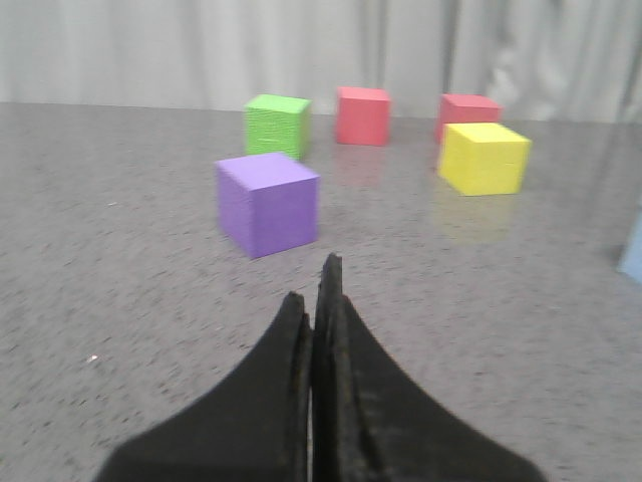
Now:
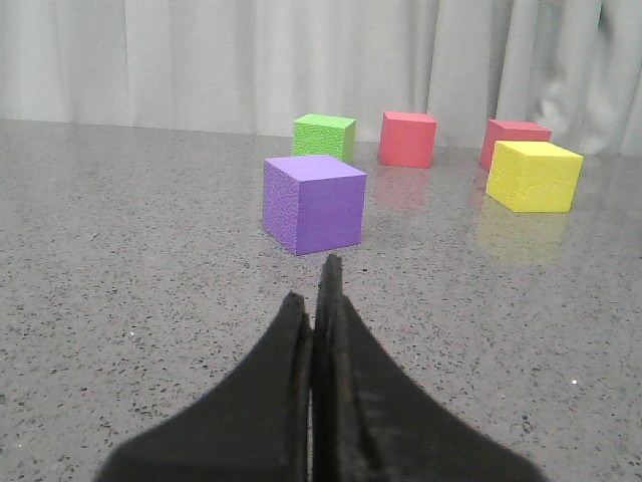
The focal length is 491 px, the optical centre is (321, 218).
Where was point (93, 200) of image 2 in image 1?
[42, 201]
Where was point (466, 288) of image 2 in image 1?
[417, 287]
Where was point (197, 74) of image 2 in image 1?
[143, 49]
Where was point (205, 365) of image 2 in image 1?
[166, 388]
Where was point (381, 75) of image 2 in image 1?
[336, 48]
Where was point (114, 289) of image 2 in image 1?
[71, 309]
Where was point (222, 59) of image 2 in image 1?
[169, 32]
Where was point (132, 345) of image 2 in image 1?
[93, 372]
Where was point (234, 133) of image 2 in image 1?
[186, 109]
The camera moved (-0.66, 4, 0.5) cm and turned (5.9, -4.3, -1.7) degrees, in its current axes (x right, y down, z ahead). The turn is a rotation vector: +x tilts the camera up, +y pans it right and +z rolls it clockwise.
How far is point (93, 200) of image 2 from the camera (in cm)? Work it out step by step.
Match in image 1: (42, 201)
Lens distortion: small
With the camera's turn undone = (42, 201) rotated by (-5.9, 4.3, 1.7) degrees = (88, 244)
Parallax in y = 244 - 200 = 44 px
Pixels from centre = 244 - 218 = 26 px
Depth = (focal length * move down - pixels from centre * move ahead) / parallax = (491 * 4 - 26 * 0.5) / 44 = (1964 - 13) / 44 = 1951 / 44 = 44.3 cm
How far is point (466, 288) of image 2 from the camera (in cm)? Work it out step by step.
Match in image 1: (417, 287)
Lens distortion: small
With the camera's turn undone = (417, 287) rotated by (-5.9, 4.3, 1.7) degrees = (455, 345)
Parallax in y = 345 - 288 = 57 px
Pixels from centre = 345 - 218 = 127 px
Depth = (focal length * move down - pixels from centre * move ahead) / parallax = (491 * 4 - 127 * 0.5) / 57 = (1964 - 63.5) / 57 = 1900.5 / 57 = 33.3 cm
